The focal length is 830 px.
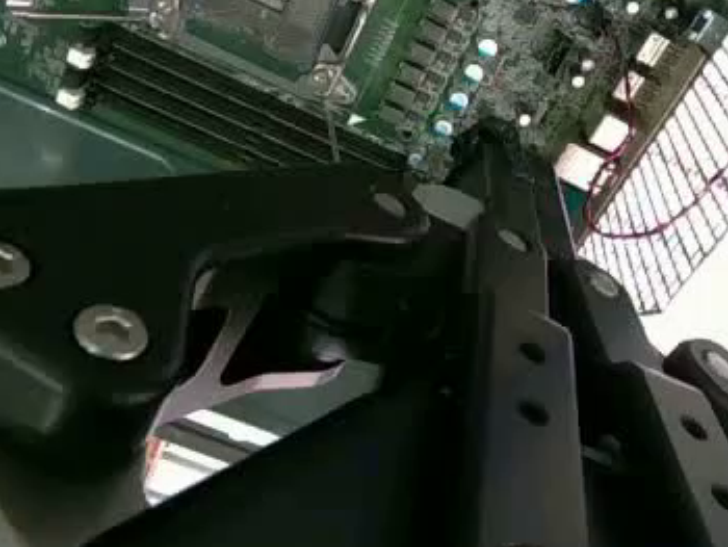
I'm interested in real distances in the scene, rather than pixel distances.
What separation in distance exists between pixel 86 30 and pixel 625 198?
0.233 meters

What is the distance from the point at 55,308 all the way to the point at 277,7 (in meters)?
0.287

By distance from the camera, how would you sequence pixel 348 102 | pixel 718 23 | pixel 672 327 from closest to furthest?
pixel 672 327
pixel 718 23
pixel 348 102

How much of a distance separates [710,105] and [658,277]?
76 mm

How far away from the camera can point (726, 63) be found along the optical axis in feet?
0.917

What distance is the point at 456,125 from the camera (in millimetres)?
364

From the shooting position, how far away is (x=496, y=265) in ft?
0.373

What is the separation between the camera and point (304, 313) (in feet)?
0.367

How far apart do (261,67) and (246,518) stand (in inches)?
12.24

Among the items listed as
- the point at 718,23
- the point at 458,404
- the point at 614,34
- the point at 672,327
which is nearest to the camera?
the point at 458,404

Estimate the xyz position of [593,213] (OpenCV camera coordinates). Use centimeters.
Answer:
(9.9, -2.6, 34.6)

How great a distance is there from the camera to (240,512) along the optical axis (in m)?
0.070

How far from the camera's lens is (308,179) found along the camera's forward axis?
11.3cm

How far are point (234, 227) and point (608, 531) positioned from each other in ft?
0.174

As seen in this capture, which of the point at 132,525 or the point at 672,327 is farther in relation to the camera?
the point at 672,327

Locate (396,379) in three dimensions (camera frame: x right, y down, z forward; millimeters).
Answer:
(5, 14, 113)

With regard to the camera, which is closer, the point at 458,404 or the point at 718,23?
the point at 458,404

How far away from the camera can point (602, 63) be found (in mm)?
338

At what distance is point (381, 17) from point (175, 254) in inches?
10.79

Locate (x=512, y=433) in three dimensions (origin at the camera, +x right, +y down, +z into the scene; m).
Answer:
(0.014, 0.015, 0.079)

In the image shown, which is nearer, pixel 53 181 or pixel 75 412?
pixel 75 412

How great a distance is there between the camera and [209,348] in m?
0.100

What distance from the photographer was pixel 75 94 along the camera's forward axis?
361mm
